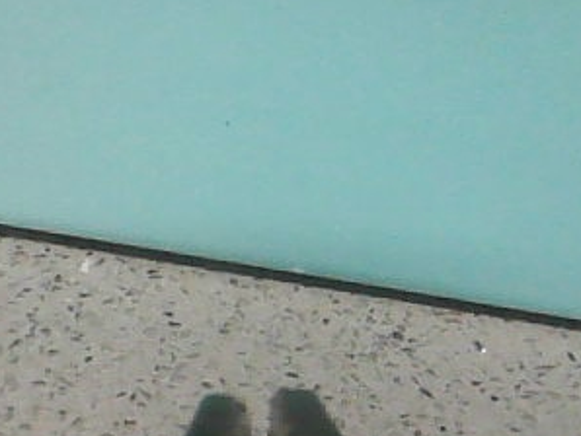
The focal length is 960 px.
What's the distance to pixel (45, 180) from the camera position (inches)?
around 8.0 in

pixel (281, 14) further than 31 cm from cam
nope

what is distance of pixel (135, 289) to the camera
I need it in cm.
around 21.1 cm

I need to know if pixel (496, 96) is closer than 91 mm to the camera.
nope

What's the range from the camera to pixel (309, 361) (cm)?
around 20.2 cm

